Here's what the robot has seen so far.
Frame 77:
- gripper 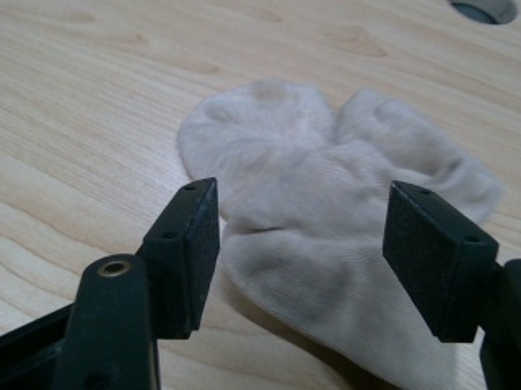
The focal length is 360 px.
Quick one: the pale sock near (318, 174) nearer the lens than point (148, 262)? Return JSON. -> {"result": false}
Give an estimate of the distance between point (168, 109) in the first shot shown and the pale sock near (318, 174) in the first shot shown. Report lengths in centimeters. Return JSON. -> {"result_cm": 9.4}
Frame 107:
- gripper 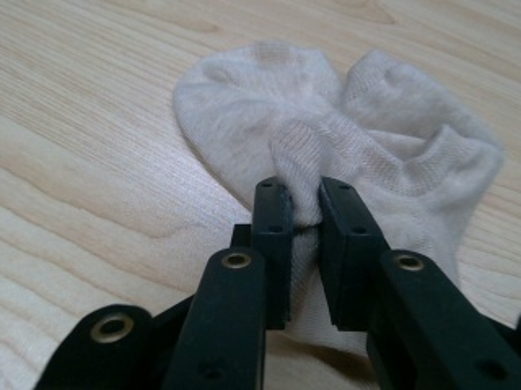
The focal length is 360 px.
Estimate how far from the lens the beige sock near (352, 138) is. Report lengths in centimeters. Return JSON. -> {"result_cm": 13.5}
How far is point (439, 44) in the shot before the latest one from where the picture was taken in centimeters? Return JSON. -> {"result_cm": 21.6}
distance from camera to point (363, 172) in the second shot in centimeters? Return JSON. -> {"result_cm": 13.3}
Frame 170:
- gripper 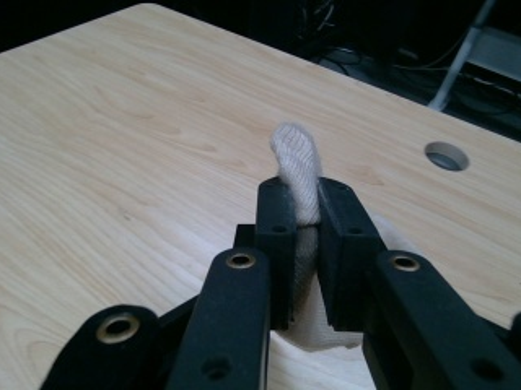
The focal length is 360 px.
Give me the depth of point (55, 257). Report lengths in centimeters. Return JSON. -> {"result_cm": 27.8}
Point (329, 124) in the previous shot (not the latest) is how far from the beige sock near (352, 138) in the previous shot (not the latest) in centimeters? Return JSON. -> {"result_cm": 1.1}
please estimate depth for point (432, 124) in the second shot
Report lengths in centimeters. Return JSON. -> {"result_cm": 14.6}
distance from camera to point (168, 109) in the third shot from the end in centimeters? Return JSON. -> {"result_cm": 18.0}
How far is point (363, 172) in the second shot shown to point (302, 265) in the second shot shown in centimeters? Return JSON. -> {"result_cm": 5.3}
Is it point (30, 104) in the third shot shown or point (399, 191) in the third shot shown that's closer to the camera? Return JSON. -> {"result": "point (399, 191) in the third shot shown"}
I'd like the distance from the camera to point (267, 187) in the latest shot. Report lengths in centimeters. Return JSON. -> {"result_cm": 10.5}
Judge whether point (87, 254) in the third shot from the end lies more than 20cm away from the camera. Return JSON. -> {"result": false}
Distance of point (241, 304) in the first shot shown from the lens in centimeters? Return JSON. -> {"result_cm": 13.7}
